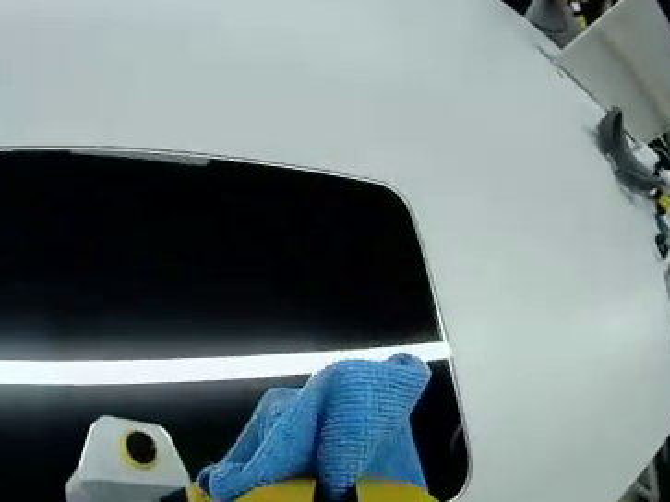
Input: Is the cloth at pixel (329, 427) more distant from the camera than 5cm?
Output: yes
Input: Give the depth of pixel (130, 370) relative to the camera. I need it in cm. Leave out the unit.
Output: 11.4
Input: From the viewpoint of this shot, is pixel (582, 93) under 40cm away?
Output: no
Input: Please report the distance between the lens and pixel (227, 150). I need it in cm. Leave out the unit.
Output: 18.2
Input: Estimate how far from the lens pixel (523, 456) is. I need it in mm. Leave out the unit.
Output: 178
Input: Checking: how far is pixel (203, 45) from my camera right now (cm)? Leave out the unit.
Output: 21.8
